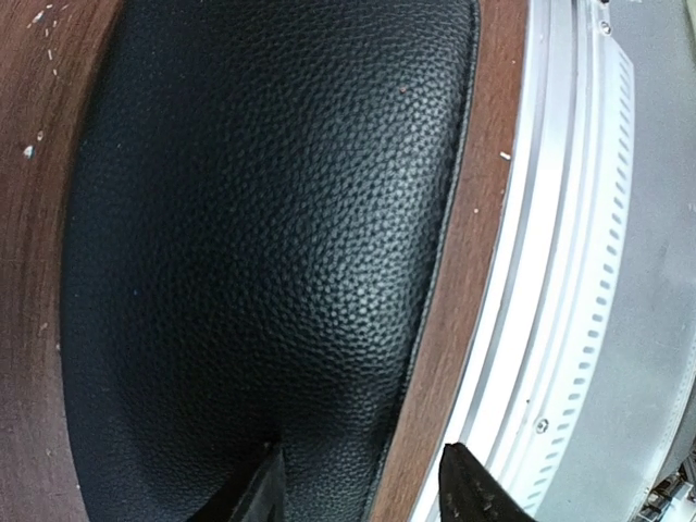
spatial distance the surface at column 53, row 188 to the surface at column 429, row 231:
13cm.
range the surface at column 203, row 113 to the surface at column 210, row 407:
9cm.
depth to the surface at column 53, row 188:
8cm.
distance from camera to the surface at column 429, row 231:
14cm.
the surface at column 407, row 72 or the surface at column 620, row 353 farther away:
The surface at column 620, row 353.
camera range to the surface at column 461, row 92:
14cm.
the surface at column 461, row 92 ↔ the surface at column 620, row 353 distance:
23cm.
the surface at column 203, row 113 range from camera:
10cm.
